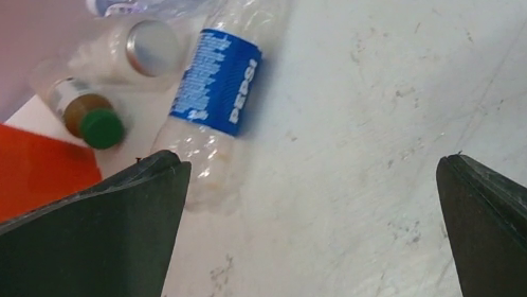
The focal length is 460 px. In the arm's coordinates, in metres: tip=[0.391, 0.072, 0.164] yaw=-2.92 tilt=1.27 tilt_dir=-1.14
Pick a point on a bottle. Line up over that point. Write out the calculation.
Bottle: pixel (82, 106)
Where the gripper would land: (466, 209)
Gap right in the picture ≈ -0.368 m
Gap up in the picture ≈ 0.122 m
Picture right, in the arm's axes = (cos(yaw), sin(yaw)) = (cos(-2.92), sin(-2.92)) = (-0.976, -0.220)
Picture up, in the arm's axes = (-sin(yaw), cos(yaw)) = (0.220, -0.976)
Move = gap right * picture right + gap up * picture up = -0.368 * (-0.976, -0.220) + 0.122 * (0.220, -0.976) = (0.386, -0.038) m
Goal = tip + move = (0.391, 0.072) + (0.386, -0.038) = (0.777, 0.034) m
Length of the move = sqrt(0.386^2 + (-0.038)^2) = 0.388 m
Lined up already (within 0.02 m)? 0.388 >= 0.02, so no
